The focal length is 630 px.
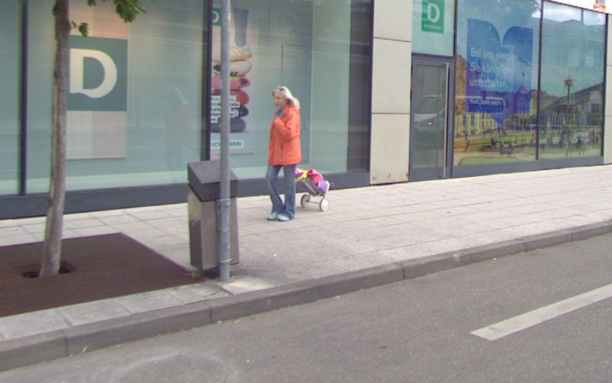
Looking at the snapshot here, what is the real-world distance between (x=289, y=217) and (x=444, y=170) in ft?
16.0

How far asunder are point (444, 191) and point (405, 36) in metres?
2.70

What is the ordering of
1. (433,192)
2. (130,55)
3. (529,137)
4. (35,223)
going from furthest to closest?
(529,137) > (433,192) > (130,55) > (35,223)

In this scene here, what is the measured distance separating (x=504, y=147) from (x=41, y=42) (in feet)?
28.9

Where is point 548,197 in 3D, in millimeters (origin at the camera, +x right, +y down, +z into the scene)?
(3919, 100, 9922)

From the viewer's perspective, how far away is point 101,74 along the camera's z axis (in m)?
8.99

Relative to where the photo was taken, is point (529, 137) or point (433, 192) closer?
point (433, 192)

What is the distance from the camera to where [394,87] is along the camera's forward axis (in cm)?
1062

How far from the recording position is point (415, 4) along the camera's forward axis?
10814 millimetres

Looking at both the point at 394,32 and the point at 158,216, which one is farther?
the point at 394,32

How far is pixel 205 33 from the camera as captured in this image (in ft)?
32.3

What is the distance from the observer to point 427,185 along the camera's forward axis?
10.4 meters

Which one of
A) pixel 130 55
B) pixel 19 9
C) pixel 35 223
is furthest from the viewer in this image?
pixel 130 55

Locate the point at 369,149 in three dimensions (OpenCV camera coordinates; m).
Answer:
(1.09, -0.68, 10.50)

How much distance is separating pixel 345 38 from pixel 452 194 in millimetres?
3096

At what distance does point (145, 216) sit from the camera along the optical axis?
7.59 meters

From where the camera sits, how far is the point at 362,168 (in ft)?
34.6

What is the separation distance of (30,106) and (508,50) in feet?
29.3

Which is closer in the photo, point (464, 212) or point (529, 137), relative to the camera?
point (464, 212)

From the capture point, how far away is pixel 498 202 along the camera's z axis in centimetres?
927

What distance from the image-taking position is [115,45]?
9.04 metres

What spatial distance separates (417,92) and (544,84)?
4187 millimetres

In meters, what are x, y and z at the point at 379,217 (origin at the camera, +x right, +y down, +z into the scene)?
(0.95, 0.31, 7.93)
